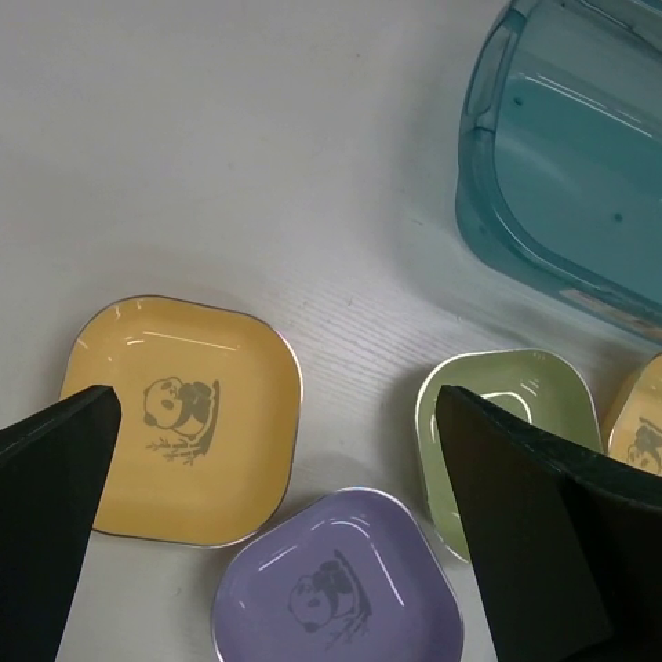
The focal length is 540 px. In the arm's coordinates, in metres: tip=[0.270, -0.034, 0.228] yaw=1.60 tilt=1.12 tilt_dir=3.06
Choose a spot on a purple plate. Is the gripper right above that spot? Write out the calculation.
Purple plate: at (345, 585)
Where the gripper would land: (211, 433)
Gap right in the image ≈ 0.092 m
Gap up in the image ≈ -0.100 m
Image right, in the arm's axes = (cos(yaw), sin(yaw)) = (cos(1.60), sin(1.60)) = (-0.029, 1.000)
Image up, in the arm's axes = (-sin(yaw), cos(yaw)) = (-1.000, -0.029)
Move = gap right * image right + gap up * image up = 0.092 * (-0.029, 1.000) + (-0.100) * (-1.000, -0.029) = (0.097, 0.095) m
New position = tip + move = (0.270, -0.034) + (0.097, 0.095) = (0.367, 0.061) m
Length of the move = sqrt(0.097^2 + 0.095^2) = 0.136 m
Lined up (within 0.02 m)? 0.136 >= 0.02, so no
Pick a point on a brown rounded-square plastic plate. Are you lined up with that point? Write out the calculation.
Brown rounded-square plastic plate: at (204, 378)
Where the gripper would land: (211, 433)
Gap right in the image ≈ -0.006 m
Gap up in the image ≈ 0.036 m
Image right, in the arm's axes = (cos(yaw), sin(yaw)) = (cos(1.60), sin(1.60)) = (-0.029, 1.000)
Image up, in the arm's axes = (-sin(yaw), cos(yaw)) = (-1.000, -0.029)
Move = gap right * image right + gap up * image up = -0.006 * (-0.029, 1.000) + 0.036 * (-1.000, -0.029) = (-0.036, -0.007) m
New position = tip + move = (0.270, -0.034) + (-0.036, -0.007) = (0.234, -0.041) m
Length of the move = sqrt((-0.036)^2 + (-0.007)^2) = 0.037 m
Lined up (within 0.02 m)? 0.037 >= 0.02, so no
